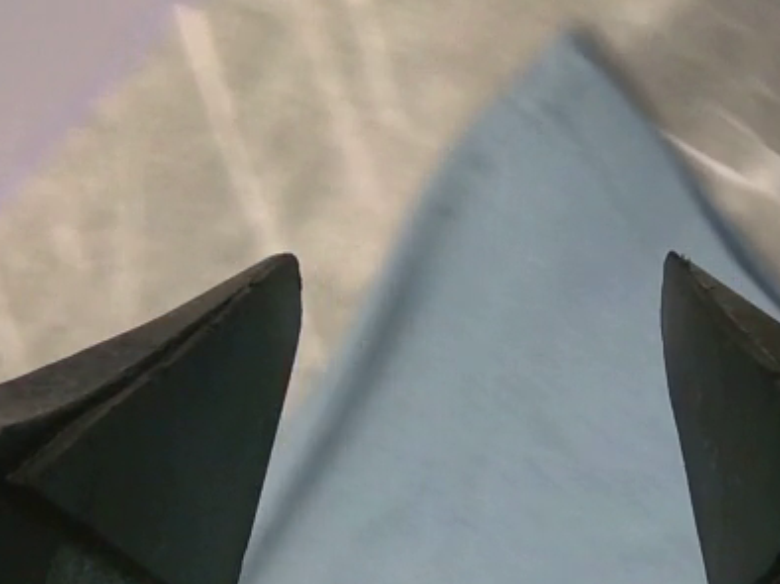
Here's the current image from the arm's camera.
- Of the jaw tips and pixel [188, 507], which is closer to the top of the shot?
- The jaw tips
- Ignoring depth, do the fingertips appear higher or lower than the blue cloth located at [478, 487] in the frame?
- Higher
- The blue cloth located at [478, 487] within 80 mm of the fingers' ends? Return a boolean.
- False
